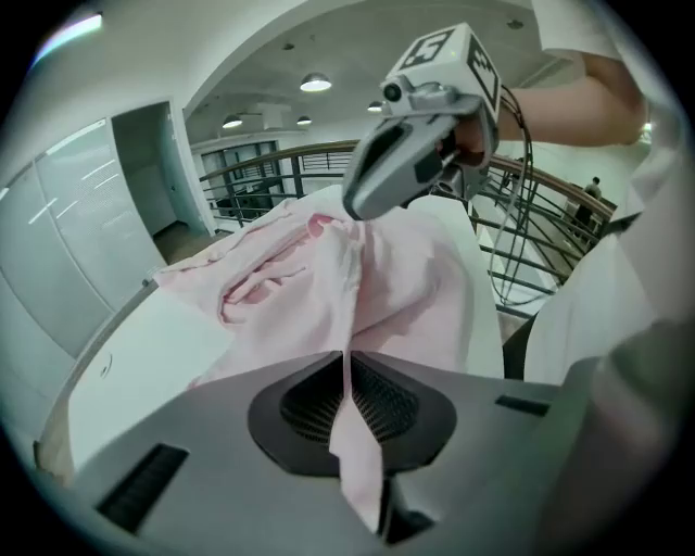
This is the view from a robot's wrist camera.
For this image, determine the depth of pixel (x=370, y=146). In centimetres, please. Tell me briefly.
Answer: Roughly 12.0 cm.
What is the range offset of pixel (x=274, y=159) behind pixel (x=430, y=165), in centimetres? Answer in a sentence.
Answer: Pixel (x=274, y=159) sits 100.8 cm further back.
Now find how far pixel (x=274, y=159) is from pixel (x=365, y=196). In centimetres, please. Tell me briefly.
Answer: roughly 146.0 cm
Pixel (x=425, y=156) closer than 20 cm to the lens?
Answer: yes
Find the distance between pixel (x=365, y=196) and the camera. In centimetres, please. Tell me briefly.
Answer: Roughly 11.3 cm.
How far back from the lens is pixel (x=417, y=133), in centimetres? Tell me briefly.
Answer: Approximately 9.9 cm.
